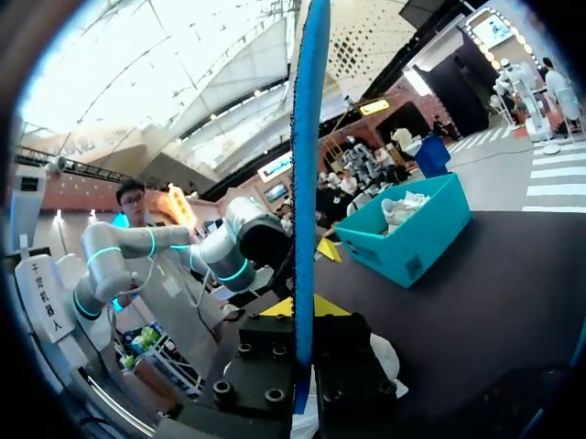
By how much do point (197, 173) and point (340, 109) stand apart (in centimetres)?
585.5

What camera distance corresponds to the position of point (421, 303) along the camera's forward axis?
30.7 centimetres

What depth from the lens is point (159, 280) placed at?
2.519 ft

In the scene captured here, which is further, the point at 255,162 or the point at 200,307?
the point at 255,162

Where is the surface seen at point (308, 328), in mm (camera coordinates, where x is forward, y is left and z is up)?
(65, -1, -39)

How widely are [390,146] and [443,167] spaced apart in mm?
2784

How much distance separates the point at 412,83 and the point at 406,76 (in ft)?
1.14

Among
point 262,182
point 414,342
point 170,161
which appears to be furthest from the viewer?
point 262,182

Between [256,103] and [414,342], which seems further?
[256,103]

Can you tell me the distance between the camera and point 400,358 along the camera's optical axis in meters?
0.23

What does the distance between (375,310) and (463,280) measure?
0.669ft

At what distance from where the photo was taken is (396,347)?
0.26 meters

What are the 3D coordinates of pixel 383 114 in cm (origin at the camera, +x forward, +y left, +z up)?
(564.6, -274.6, 392.3)

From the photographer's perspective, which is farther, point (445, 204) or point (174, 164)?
point (174, 164)

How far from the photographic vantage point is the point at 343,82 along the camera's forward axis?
5.33 m

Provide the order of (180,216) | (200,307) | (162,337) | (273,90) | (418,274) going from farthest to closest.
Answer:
(273,90)
(180,216)
(162,337)
(200,307)
(418,274)

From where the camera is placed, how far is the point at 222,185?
7180 millimetres

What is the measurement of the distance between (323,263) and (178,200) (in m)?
4.93

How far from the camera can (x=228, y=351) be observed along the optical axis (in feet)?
1.75

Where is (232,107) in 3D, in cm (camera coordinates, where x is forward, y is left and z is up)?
(486.2, 228.5, 365.4)

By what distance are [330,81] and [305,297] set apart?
24.445 feet

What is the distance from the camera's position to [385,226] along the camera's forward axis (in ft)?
2.43

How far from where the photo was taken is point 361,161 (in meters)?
4.31
